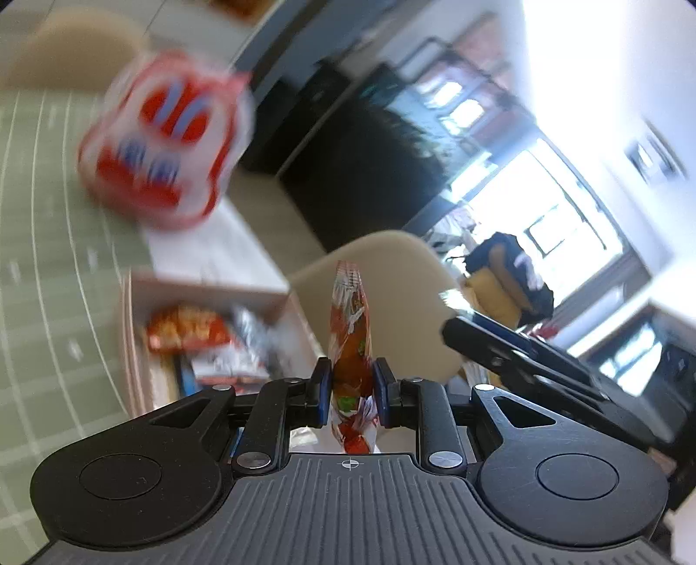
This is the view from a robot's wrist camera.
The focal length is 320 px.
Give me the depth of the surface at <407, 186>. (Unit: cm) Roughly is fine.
around 193 centimetres
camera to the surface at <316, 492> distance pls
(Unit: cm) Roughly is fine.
around 5 centimetres
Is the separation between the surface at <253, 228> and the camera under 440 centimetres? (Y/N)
Y
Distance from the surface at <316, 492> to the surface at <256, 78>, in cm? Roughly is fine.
around 331 centimetres
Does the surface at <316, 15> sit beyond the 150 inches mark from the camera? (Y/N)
N
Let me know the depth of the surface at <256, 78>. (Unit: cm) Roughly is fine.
around 254 centimetres
